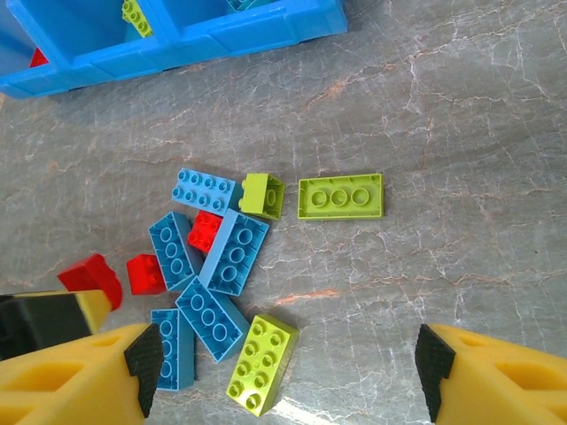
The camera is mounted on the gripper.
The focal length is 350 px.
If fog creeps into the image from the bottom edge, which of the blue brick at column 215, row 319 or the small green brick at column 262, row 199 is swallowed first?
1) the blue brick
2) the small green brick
1) the blue brick
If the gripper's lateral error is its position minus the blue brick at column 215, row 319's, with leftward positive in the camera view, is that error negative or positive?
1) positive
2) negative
2) negative
